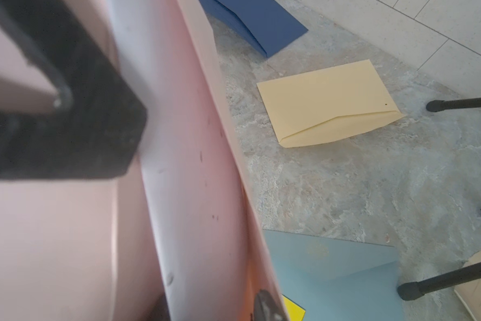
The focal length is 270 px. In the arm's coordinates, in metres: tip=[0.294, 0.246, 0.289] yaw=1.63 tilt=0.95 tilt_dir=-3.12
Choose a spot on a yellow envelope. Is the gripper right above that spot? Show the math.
Yellow envelope: at (332, 104)
Spot straight below the gripper: (214, 303)
Gap right in the image ~ 0.213 m
Gap up in the image ~ 0.278 m
Image right, in the arm's axes = (cos(yaw), sin(yaw)) = (cos(1.63), sin(1.63)) = (-0.059, 0.998)
Image up, in the arm's axes = (-sin(yaw), cos(yaw)) = (-0.998, -0.059)
Move = gap right * image right + gap up * image up = 0.213 * (-0.059, 0.998) + 0.278 * (-0.998, -0.059) = (-0.290, 0.196) m
New position = tip + move = (0.294, 0.246) + (-0.290, 0.196) = (0.004, 0.442) m
Length of the move = sqrt((-0.290)**2 + 0.196**2) = 0.350 m
Lined up (within 0.02 m)? 0.350 >= 0.02, so no
